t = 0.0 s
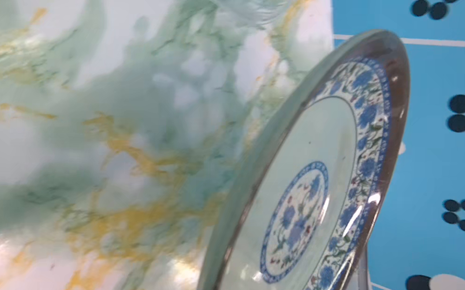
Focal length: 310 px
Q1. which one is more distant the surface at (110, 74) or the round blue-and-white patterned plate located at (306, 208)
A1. round blue-and-white patterned plate located at (306, 208)

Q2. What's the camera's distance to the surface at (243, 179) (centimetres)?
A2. 7.8

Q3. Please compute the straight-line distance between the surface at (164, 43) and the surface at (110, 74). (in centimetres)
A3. 3.4

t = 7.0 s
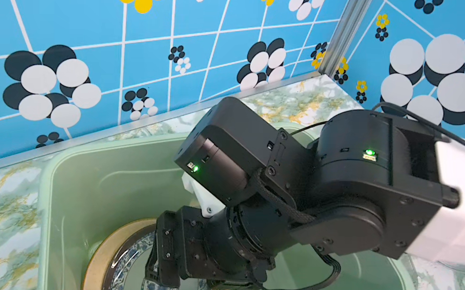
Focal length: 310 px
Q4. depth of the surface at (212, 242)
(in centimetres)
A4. 29.3

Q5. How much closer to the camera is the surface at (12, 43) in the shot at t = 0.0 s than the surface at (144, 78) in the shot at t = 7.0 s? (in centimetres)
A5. 54.5

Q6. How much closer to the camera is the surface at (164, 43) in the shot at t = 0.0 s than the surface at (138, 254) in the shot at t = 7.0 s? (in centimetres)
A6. 28.8

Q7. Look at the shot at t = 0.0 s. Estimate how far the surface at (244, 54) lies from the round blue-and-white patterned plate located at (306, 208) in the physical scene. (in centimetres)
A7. 9.9

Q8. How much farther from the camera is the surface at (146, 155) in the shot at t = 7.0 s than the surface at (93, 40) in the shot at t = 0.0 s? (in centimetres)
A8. 26.5

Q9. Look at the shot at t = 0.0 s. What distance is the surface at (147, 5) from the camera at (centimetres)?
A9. 14.2

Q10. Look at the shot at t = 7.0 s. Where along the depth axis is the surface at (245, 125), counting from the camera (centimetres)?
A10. 23.1

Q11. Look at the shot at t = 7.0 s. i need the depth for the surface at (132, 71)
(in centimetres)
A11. 61.6

